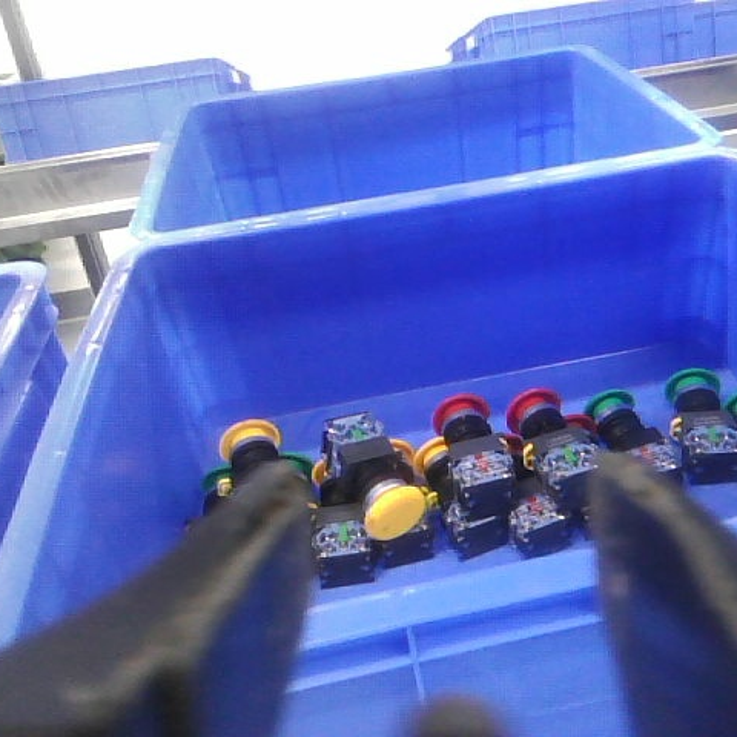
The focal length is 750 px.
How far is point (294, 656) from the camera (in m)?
0.10
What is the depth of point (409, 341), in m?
0.56
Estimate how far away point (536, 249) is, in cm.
54.0
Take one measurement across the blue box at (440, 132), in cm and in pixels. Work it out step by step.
Physical span ≈ 43.0 cm
Edges: (150, 174), (671, 100)
Apparent span = √((671 - 150)² + (174 - 100)²) = 526 px
